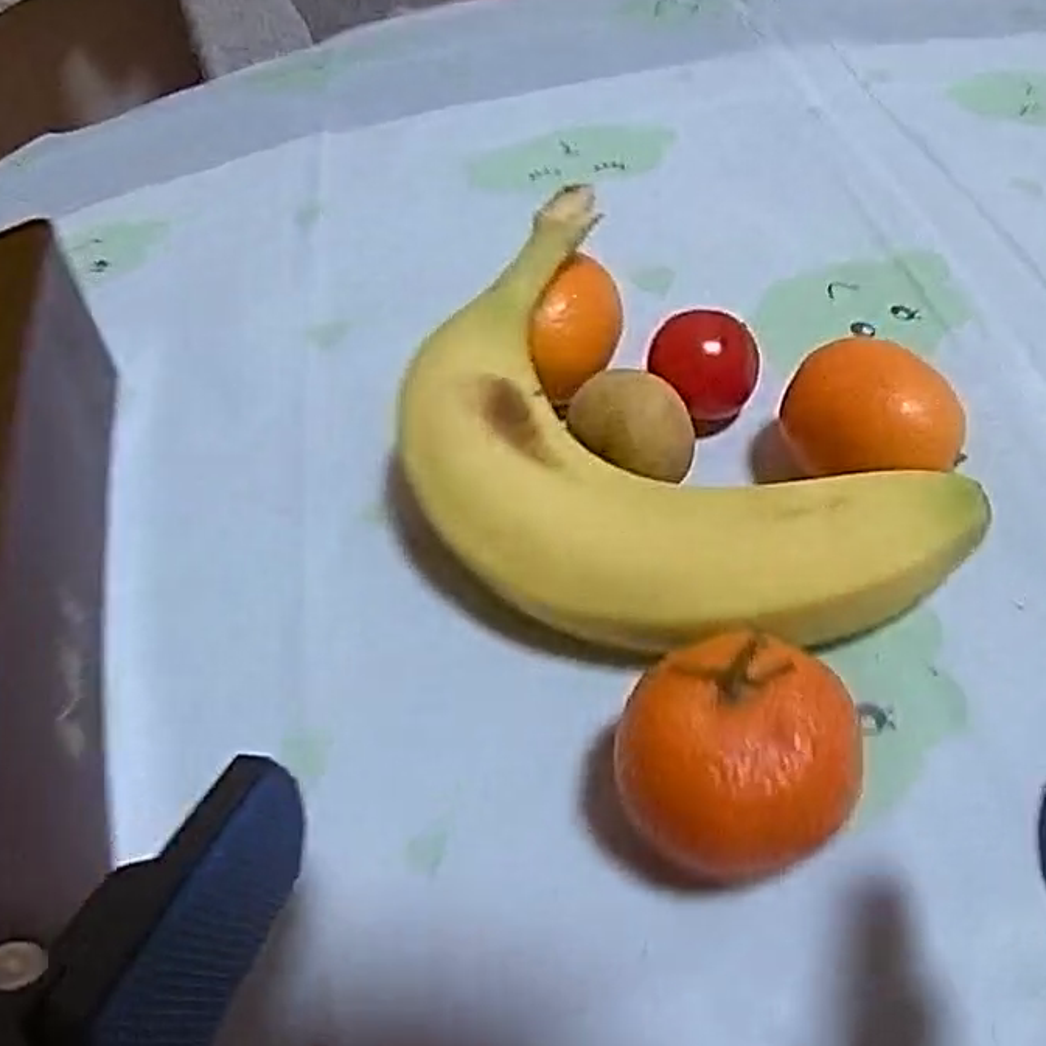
Should the camera swing right or left to bring the mandarin seen at (740,754) toward the centre of the view?
=> Right.
Suppose the image is rotated 180 degrees. Which of the mandarin seen at (740,754) or the brownish round fruit seen at (631,428) would end up nearer the top edge?
=> The mandarin.
If a wiper moved leftward across the whole photo, which would it pass later, the bigger orange seen at (872,412) or the brownish round fruit seen at (631,428)?
=> The brownish round fruit.
Listing the brownish round fruit seen at (631,428) and the bigger orange seen at (872,412) by position from left to right, someone accidentally reversed the order. Which ended up last, the brownish round fruit seen at (631,428) or the bigger orange seen at (872,412)?
=> The brownish round fruit.
If the image were mistakenly rotated 180 degrees, which side of centre would the red tomato seen at (704,366) land on, right or left?
=> Left.
If the camera's near clipping plane were pushed steadily outward, which of the red tomato seen at (704,366) or the mandarin seen at (740,754) would get clipped first?
=> The mandarin.
